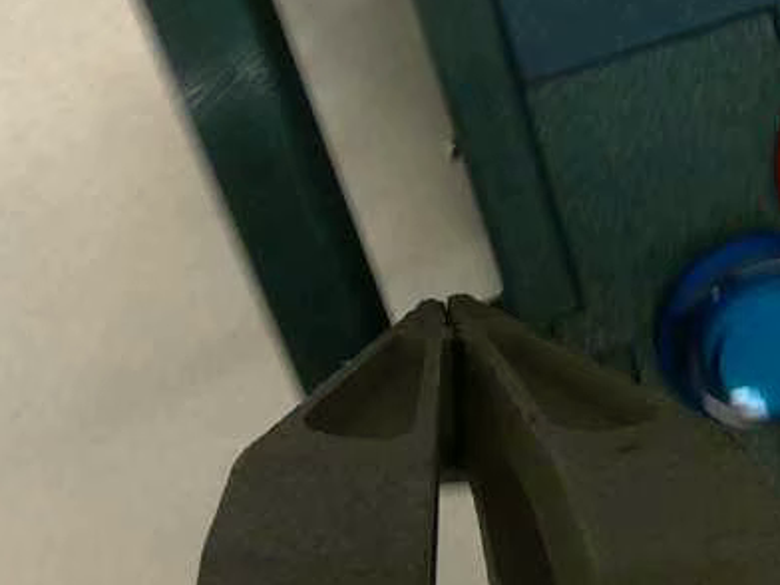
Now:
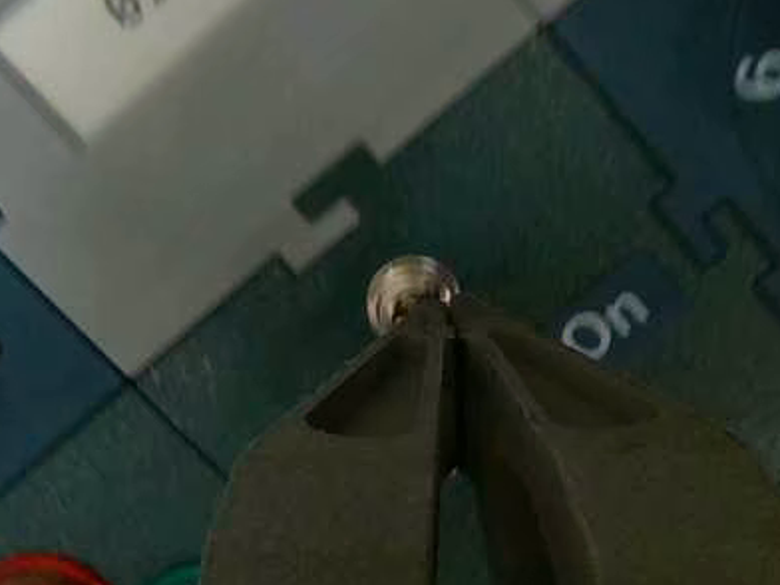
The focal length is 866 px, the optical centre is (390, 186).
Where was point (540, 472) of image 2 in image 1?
on the gripper
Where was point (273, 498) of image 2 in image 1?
on the gripper
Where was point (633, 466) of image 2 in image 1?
on the gripper
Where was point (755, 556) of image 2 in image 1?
on the gripper
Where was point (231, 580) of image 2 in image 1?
on the gripper
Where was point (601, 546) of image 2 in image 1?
on the gripper
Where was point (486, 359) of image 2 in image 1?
on the gripper
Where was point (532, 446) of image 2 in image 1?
on the gripper
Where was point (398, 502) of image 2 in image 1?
on the gripper
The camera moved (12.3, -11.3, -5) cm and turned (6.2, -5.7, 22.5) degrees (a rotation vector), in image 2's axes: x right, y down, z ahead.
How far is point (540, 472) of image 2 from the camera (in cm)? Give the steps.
Same point in image 1: it moves with the camera, so can't triangulate
Estimated depth ≈ 8.5 cm
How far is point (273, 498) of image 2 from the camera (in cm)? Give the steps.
Same point in image 1: it moves with the camera, so can't triangulate
Estimated depth ≈ 7.6 cm
